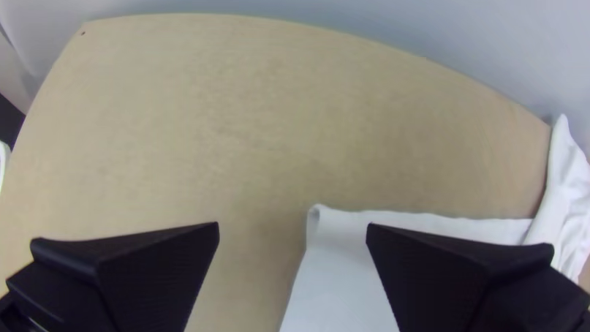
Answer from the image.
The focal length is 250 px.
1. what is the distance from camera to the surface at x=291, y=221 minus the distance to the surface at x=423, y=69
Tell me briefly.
Just about -2.5 inches.
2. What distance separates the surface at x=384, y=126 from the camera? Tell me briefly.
Roughly 7.9 inches from the viewpoint.
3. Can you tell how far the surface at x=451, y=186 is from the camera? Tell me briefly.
Estimated at 7.4 inches.
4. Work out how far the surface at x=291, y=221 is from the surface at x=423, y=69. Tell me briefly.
Somewhere around 8.2 inches.
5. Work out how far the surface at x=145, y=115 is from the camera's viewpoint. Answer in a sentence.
That's 7.2 inches.
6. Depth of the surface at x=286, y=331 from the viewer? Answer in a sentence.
I'd estimate 5.5 inches.
